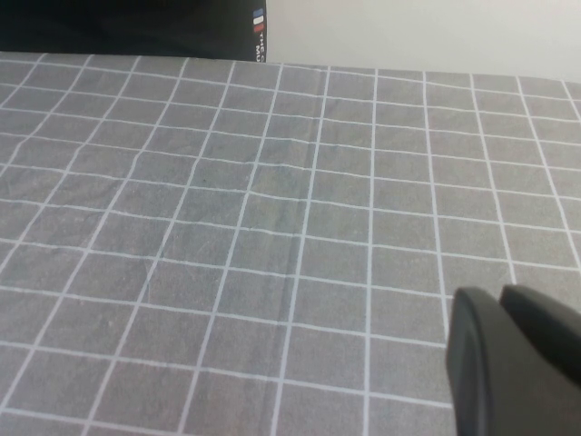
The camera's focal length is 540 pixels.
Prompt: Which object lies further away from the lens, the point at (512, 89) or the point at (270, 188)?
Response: The point at (512, 89), it's more distant.

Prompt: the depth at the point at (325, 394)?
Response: 0.345 m or so.

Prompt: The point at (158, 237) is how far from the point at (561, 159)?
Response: About 0.403 m, straight-line.

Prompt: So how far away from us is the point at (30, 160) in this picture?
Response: Maybe 0.505 m.

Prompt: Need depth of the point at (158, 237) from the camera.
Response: It's 0.438 m away.

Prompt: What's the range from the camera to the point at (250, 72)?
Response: Looks like 0.648 m.

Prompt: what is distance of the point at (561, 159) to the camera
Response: Around 0.553 m.

